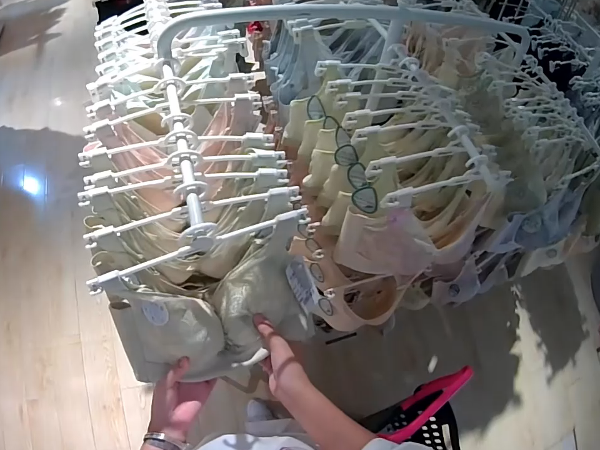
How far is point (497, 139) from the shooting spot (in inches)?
29.40

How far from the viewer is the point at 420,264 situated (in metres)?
0.60

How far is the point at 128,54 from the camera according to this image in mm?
641

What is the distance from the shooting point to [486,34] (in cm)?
86.8

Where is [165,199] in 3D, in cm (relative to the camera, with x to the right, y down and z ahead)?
(-20.1, -3.9, 55.2)

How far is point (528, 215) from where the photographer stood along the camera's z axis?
2.285 ft

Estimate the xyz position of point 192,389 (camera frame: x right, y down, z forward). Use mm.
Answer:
(-146, 242, 509)

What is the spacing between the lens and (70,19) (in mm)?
2421

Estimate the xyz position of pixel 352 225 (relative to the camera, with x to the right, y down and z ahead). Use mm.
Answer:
(85, 0, 617)

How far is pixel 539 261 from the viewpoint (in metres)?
1.10

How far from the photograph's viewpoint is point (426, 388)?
93.1 cm

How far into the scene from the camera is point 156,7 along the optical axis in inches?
22.68
